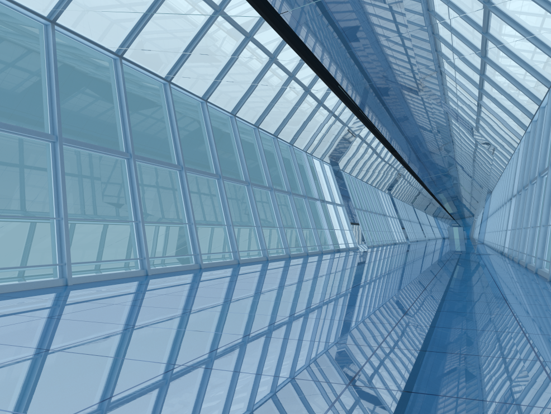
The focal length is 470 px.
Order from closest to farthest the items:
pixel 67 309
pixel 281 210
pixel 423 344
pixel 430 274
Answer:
pixel 423 344 < pixel 67 309 < pixel 430 274 < pixel 281 210

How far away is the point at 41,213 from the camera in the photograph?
156 feet

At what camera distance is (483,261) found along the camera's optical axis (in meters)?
15.3

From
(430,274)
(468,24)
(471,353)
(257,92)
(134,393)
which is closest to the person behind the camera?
(134,393)

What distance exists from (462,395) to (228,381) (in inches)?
46.9

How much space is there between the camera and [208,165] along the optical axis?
127 ft

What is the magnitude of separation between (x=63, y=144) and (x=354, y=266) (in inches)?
298

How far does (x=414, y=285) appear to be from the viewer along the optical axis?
814cm

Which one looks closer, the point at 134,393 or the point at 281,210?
the point at 134,393

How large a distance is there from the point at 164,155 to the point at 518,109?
32.3 metres

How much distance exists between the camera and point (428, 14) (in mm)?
6769

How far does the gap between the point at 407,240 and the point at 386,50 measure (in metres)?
34.9

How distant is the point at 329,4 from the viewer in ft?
19.5

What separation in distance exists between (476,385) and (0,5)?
61529 mm

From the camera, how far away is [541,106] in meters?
14.2

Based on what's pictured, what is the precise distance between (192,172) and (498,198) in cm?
1423

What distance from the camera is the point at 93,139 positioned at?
46.4 metres

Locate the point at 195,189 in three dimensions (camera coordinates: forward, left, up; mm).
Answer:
(38589, 6311, 1356)

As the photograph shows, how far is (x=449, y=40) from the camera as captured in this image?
26.1 feet

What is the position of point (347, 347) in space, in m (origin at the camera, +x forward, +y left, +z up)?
(3.76, -0.51, -0.93)

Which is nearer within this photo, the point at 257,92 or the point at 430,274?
the point at 430,274

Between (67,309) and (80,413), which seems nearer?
(80,413)

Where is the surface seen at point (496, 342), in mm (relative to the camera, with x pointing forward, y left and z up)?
(3949, -1628, -945)
